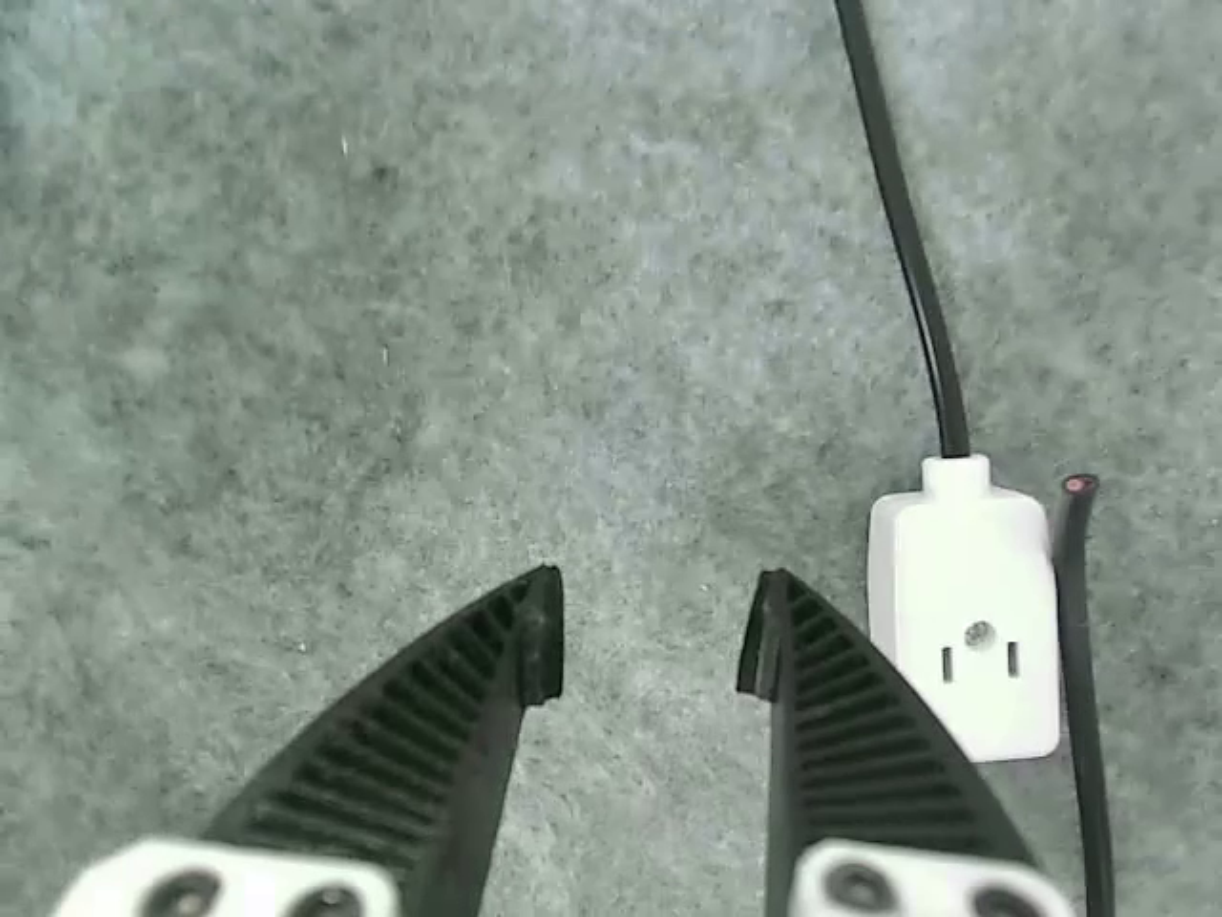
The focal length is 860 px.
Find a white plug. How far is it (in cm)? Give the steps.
Pixel: (961, 583)
Edge pixels: (869, 614), (1055, 604)
Size in pixels = √((1055 − 869)² + (614 − 604)²) = 186 px
Actual size ≈ 3.4 cm
Distance from the camera = focal length × actual size / size in pixels = 860 × 3.4 / 186 = 15.7 cm
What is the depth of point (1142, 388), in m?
0.176
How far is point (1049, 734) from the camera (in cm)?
16.3
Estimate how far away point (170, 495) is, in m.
0.169
